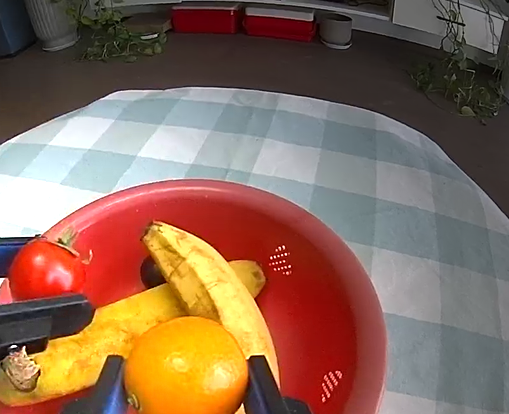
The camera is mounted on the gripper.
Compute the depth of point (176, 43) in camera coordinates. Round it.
About 1.84 m from the camera.
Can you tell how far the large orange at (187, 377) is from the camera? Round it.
The camera is 0.09 m from the large orange at (187, 377).
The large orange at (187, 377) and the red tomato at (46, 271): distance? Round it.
Roughly 0.07 m.
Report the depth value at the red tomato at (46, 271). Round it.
Somewhere near 0.13 m.
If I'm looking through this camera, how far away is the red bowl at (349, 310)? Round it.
I'd say 0.18 m.
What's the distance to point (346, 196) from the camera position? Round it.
Its depth is about 0.31 m.
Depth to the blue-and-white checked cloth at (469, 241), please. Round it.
Maybe 0.28 m.
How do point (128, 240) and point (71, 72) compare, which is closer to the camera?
Point (128, 240) is closer to the camera.
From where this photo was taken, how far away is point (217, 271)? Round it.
About 0.18 m.
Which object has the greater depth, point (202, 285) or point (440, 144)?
I think point (440, 144).
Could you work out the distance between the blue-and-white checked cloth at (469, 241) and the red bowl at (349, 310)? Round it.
roughly 0.17 m
